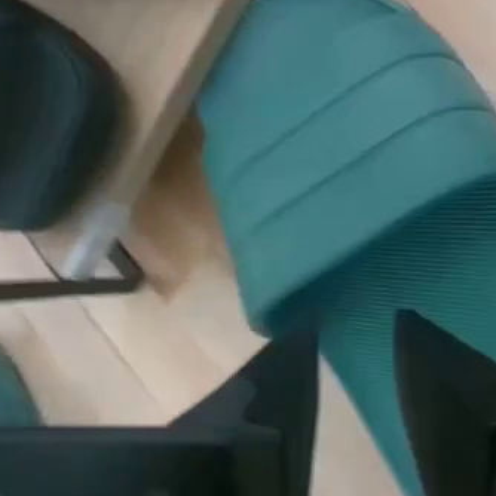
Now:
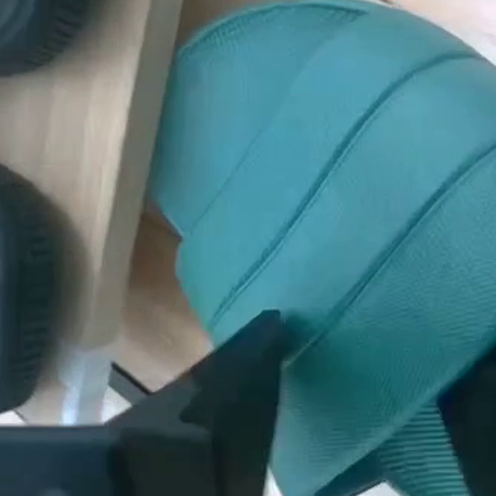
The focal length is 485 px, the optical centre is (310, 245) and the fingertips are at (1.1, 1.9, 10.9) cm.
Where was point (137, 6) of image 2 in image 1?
out of view
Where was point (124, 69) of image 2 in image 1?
out of view
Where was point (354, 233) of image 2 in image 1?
[329, 149]
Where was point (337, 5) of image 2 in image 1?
[379, 0]
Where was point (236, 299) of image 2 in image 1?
[241, 175]
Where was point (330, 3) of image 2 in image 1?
out of view
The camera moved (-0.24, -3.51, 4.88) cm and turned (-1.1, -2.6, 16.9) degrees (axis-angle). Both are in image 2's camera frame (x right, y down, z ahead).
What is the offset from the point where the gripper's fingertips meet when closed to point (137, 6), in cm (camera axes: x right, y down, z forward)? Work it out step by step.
Same point in image 1: out of view, so can't triangulate
Depth ≈ 13.4 cm
Right of the camera = (x - centre x) * depth / focal length = (137 - 310) * 13.4 / 485 = -4.8 cm
Down from the camera = (y - centre y) * depth / focal length = (6 - 245) * 13.4 / 485 = -6.6 cm
Offset = (right, down, depth) - fingertips = (-4.8, -6.6, 13.4) - (1.1, 1.9, 10.9) = (-5.9, -8.5, 2.5) cm
If I closed now, would that point be between the fingertips? no
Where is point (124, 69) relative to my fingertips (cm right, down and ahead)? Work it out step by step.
Same point in image 1: out of view, so can't triangulate
Depth ≈ 14.0 cm
Right of the camera = (x - centre x) * depth / focal length = (124 - 310) * 14.0 / 485 = -5.4 cm
Down from the camera = (y - centre y) * depth / focal length = (69 - 245) * 14.0 / 485 = -5.1 cm
Offset = (right, down, depth) - fingertips = (-5.4, -5.1, 14.0) - (1.1, 1.9, 10.9) = (-6.5, -7.0, 3.1) cm
If I closed now, would that point be between the fingertips? no
